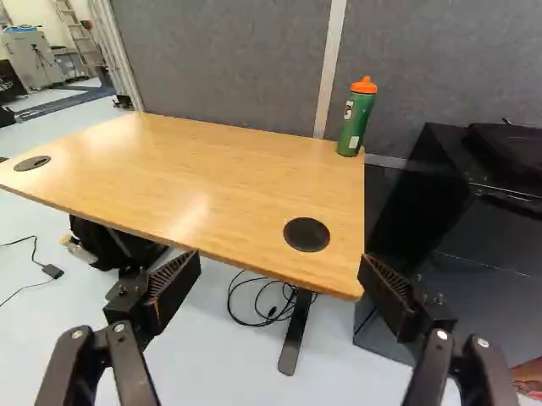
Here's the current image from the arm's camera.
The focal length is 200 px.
Estimate the camera's range to the partition located at (x=222, y=63). (in centimeters) -> 73.3 centimeters
Is the green bottle located at (x=356, y=121) more than 4 centimeters in width? -> Yes
From the camera, how far is the table located at (x=229, y=199) (centimeters)? -> 49.5 centimeters
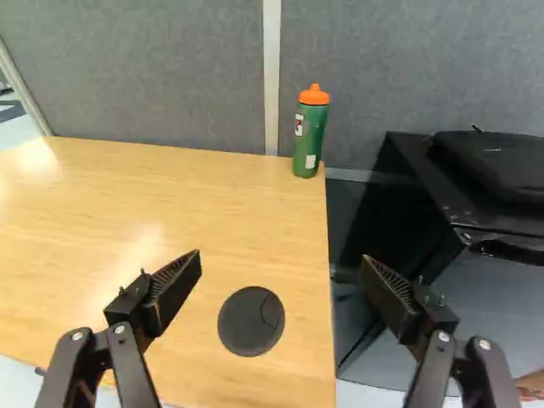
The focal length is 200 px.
Estimate the camera's range to the round black grommet located at (x=252, y=321). (in centimeters) -> 28.0 centimeters
From the camera, how far is the wooden table located at (x=170, y=200) (centimeters)? -> 47.6 centimeters
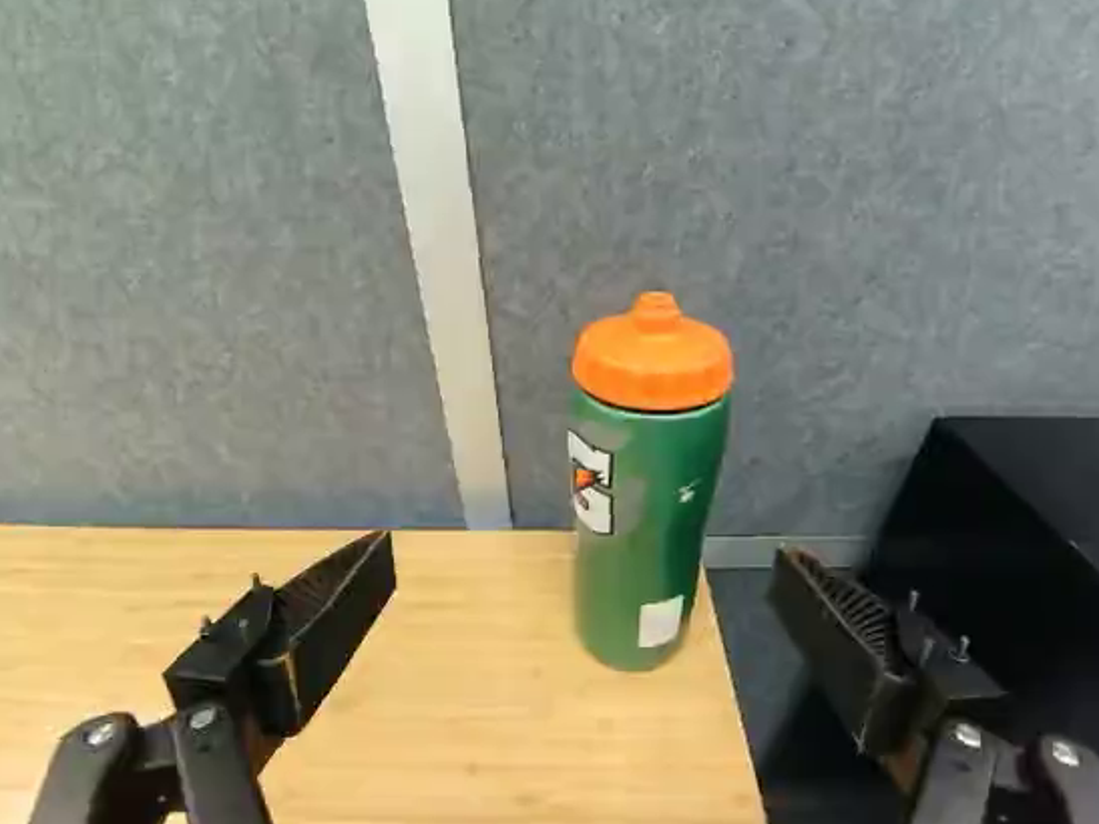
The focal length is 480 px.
Estimate the camera's range to the grey partition located at (x=183, y=220). (in centimeters) -> 28.9 centimeters
From the camera, how far is the green bottle located at (x=645, y=519) (centimeters)? -> 22.1 centimeters
